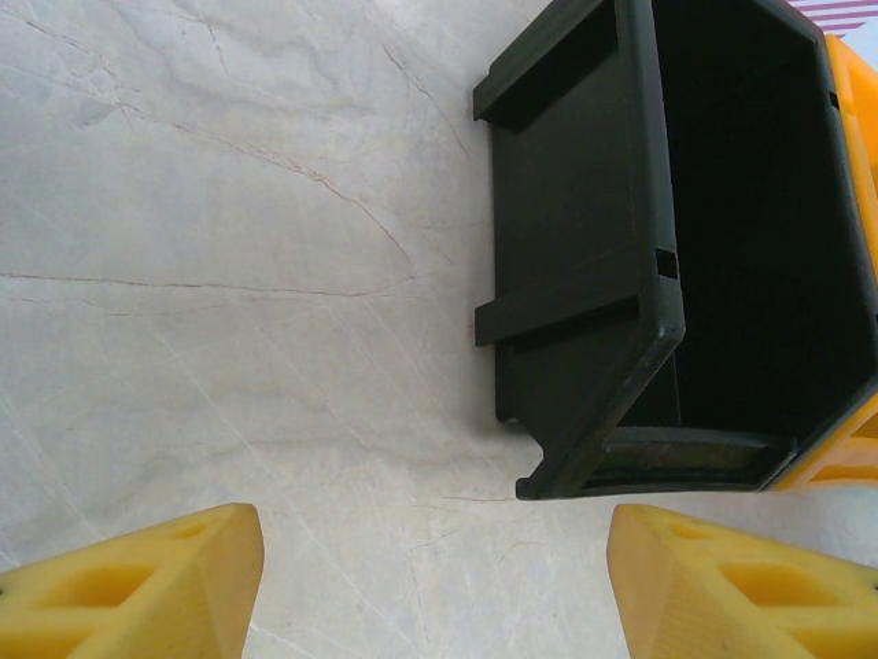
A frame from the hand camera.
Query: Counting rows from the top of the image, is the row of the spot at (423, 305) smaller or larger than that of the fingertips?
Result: Smaller.
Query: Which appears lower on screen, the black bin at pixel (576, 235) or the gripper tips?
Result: The gripper tips.
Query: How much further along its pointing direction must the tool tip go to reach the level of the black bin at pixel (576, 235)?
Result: 89 mm.
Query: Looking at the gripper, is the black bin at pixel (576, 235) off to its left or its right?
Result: Right.
